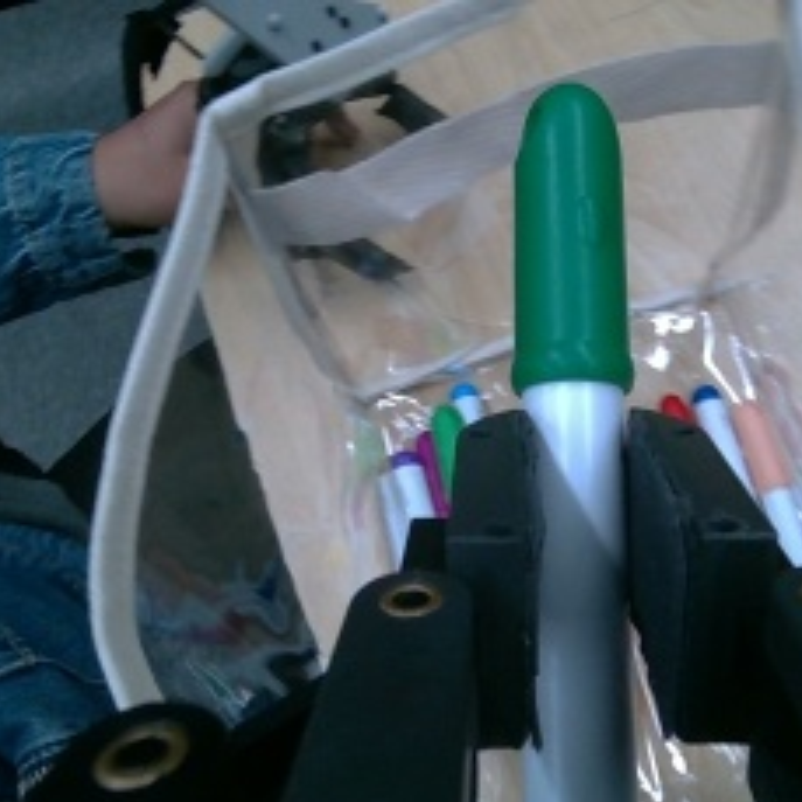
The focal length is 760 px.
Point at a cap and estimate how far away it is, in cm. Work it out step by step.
Position in the image: (572, 246)
Endpoints: (515, 240), (620, 237)
Size in the image = √((620 − 515)² + (240 − 237)²) = 105 px
Physical size ≈ 1.6 cm
Distance = focal length × physical size ÷ size in the image = 760 × 1.6 ÷ 105 = 11.6 cm
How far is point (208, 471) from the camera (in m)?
0.448
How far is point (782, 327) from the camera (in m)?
0.388
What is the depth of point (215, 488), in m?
0.443
